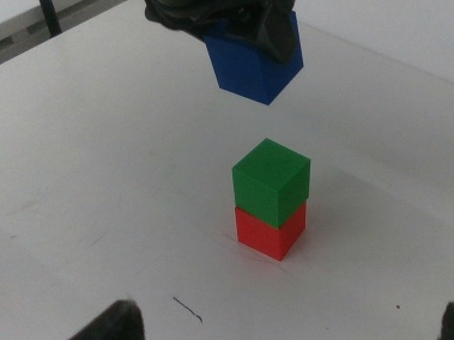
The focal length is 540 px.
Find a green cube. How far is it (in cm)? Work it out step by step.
Position in the image: (271, 174)
Edges: (253, 214), (288, 149)
Span in the image = sqrt((288 - 253)^2 + (214 - 149)^2) = 74 px
Real span: about 6.6 cm
Distance from the camera = focal length * real span / span in the image = 540 * 6.6 / 74 = 48.2 cm
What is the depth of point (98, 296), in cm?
49.4
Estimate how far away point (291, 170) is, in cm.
46.1
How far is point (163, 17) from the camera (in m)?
0.330
